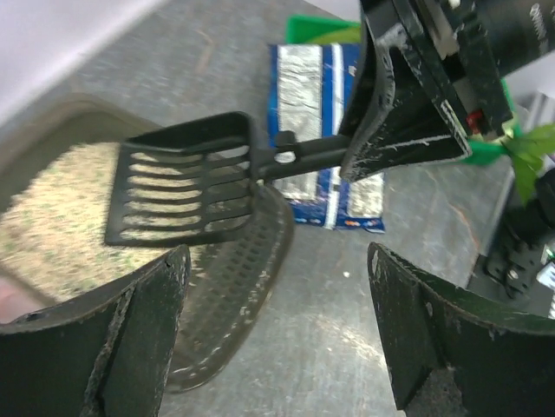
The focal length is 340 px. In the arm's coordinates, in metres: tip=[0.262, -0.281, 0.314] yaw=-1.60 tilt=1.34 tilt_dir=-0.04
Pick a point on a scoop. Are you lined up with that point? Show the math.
Scoop: at (186, 195)
Where the gripper would land if it went straight down: (267, 335)
Error right in the picture ≈ -0.064 m
Error up in the picture ≈ 0.073 m
Picture right, in the arm's axes = (cos(yaw), sin(yaw)) = (cos(-1.60), sin(-1.60)) = (-0.029, -1.000)
Picture up, in the arm's axes = (-sin(yaw), cos(yaw)) = (1.000, -0.029)
Move = error right × picture right + error up × picture up = -0.064 × (-0.029, -1.000) + 0.073 × (1.000, -0.029) = (0.075, 0.062) m
Goal = tip + move = (0.262, -0.281) + (0.075, 0.062) = (0.337, -0.219) m
Distance to move = √(0.075² + 0.062²) = 0.097 m
Lined up (within 0.02 m)? 0.097 ≥ 0.02, so no
